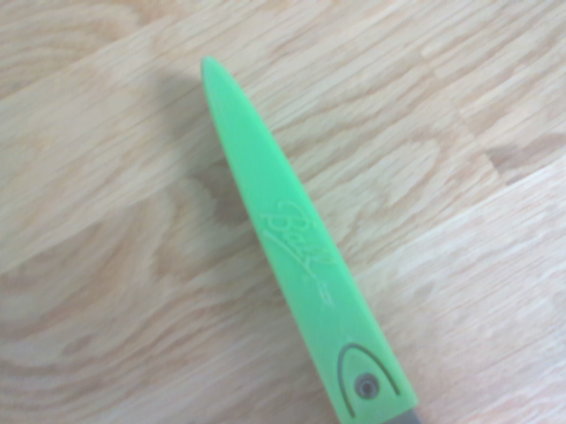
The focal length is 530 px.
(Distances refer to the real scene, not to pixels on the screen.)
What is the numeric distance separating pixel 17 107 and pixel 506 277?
0.155 meters

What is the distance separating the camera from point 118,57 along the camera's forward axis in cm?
16.8

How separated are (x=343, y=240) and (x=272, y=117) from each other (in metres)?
0.044

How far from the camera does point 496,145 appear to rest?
16.2cm

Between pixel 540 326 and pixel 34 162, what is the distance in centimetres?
15.6

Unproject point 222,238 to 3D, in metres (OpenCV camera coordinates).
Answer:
(-0.018, 0.009, 0.158)

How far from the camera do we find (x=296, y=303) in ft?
0.424

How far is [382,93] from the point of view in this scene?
165 mm

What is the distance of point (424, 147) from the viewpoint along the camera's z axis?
0.162 metres

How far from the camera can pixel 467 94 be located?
0.541ft

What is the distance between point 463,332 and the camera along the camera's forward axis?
154mm

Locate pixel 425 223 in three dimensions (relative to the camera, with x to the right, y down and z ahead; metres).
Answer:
(0.042, 0.005, 0.159)

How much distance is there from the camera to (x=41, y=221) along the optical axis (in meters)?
0.160

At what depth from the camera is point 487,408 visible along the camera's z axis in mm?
151

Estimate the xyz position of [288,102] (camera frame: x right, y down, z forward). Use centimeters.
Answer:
(0.1, -3.2, 16.5)

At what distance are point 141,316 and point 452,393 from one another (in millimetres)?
91

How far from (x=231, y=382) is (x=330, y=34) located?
10.9cm

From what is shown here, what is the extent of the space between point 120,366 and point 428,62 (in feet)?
0.422
